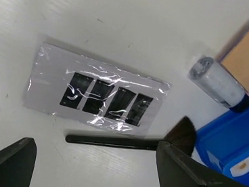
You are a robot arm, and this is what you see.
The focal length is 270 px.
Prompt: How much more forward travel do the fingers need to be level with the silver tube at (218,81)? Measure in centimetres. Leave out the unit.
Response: 15.7

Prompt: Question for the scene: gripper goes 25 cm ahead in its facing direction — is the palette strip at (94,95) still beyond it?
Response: No

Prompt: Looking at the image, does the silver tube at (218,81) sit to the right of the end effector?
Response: Yes

